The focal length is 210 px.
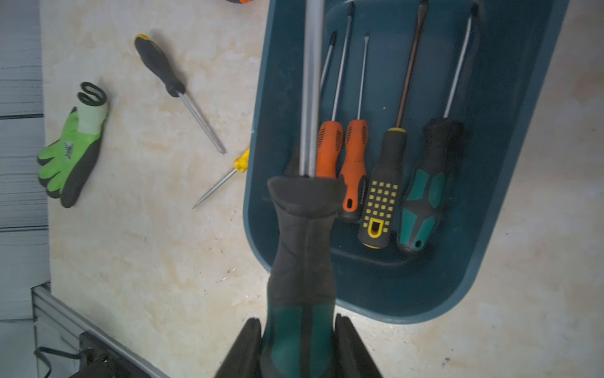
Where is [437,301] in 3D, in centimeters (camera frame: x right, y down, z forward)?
(9.2, 6.2, 13.9)

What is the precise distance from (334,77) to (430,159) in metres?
0.111

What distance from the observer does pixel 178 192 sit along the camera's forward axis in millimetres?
299

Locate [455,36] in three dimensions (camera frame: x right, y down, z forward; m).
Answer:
(0.122, -0.119, 0.164)

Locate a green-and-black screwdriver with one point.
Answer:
(302, 245)

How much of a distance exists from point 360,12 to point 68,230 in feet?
1.961

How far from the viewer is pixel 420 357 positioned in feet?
0.655

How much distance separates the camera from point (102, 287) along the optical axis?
1.292 ft

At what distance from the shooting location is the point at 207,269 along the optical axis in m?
0.291

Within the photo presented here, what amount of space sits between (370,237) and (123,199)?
0.387 m

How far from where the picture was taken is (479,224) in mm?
125

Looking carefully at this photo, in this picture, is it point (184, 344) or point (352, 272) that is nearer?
point (352, 272)

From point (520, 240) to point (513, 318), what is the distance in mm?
60

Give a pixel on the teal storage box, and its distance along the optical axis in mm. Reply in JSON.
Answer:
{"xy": [510, 137], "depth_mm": 113}

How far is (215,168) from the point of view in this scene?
0.271m

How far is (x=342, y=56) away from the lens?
0.193 meters

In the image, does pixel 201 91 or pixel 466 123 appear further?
pixel 201 91

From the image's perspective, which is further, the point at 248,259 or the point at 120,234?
the point at 120,234

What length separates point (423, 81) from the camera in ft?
0.576
